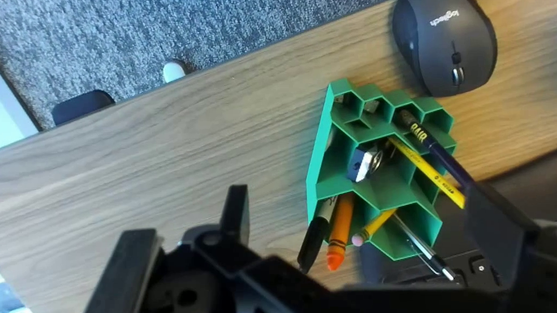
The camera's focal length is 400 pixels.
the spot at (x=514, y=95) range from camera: 35.2 cm
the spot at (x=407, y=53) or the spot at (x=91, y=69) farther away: The spot at (x=91, y=69)
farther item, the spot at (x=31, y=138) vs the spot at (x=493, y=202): The spot at (x=31, y=138)
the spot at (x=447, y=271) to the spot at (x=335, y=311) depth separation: 22.5 cm
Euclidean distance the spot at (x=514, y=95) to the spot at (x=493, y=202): 26.4 cm
